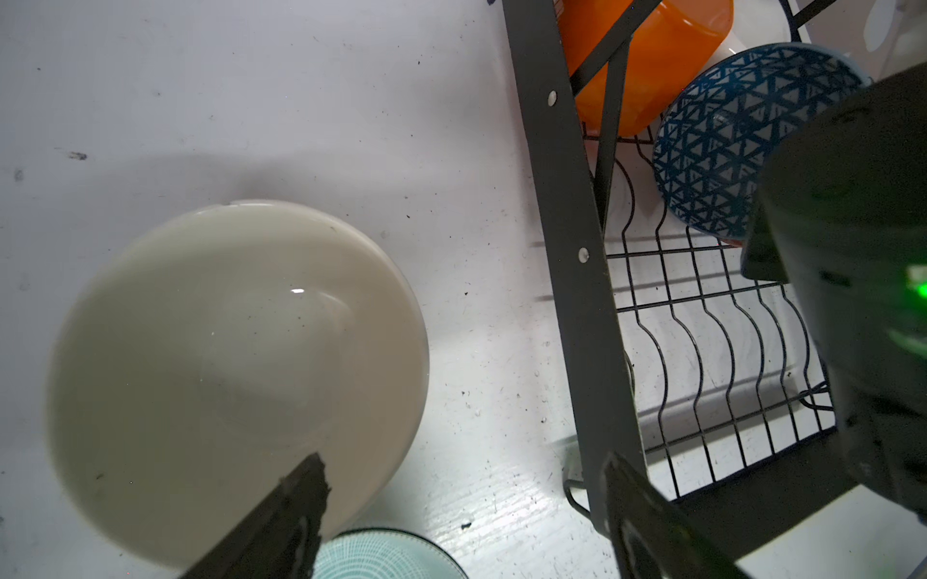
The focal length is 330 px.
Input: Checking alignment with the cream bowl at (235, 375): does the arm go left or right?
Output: Left.
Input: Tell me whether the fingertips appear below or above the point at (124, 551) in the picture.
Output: Above.
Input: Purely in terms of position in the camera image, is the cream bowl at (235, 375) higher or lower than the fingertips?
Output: Higher.
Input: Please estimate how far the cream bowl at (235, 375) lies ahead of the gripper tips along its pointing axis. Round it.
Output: 6 cm.
